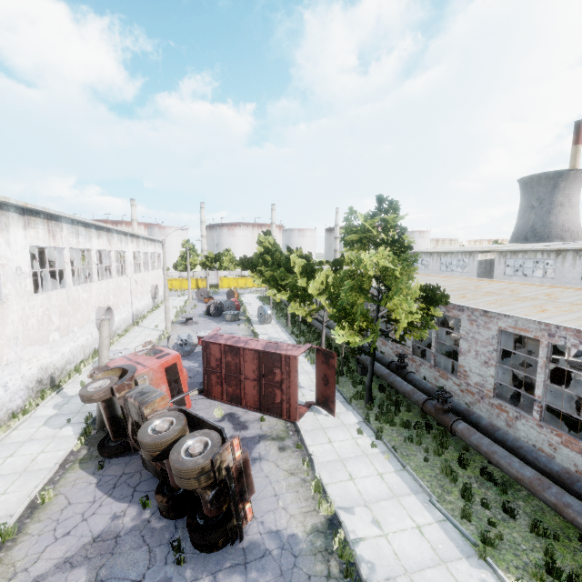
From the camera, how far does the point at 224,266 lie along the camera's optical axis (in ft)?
242

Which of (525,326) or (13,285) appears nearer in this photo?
(525,326)

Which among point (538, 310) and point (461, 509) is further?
point (538, 310)

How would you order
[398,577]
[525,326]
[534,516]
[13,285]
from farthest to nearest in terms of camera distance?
[13,285] → [525,326] → [534,516] → [398,577]

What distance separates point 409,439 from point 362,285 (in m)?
6.54

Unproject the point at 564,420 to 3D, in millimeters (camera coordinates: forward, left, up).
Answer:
(11336, -10645, -5048)

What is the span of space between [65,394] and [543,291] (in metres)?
25.8

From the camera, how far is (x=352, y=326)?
43.6 ft

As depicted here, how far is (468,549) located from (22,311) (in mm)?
19929

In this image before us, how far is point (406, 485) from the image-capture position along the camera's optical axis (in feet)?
31.1

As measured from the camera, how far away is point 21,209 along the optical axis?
1456cm

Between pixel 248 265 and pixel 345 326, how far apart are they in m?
27.3

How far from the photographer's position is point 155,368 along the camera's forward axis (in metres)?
11.8

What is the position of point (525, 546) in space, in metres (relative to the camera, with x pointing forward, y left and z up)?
(7.47, -6.01, -6.57)

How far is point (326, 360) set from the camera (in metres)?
13.5

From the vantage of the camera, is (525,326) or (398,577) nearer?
(398,577)

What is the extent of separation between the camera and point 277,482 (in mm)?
9625

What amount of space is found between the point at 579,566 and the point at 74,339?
24801 millimetres

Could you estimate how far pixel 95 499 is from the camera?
898 centimetres

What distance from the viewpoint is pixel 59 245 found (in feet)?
58.7

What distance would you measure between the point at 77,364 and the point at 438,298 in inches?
883

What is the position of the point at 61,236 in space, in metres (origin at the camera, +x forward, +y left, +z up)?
(18.12, 14.30, 3.37)

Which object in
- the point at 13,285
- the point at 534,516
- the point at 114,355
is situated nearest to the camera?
the point at 534,516
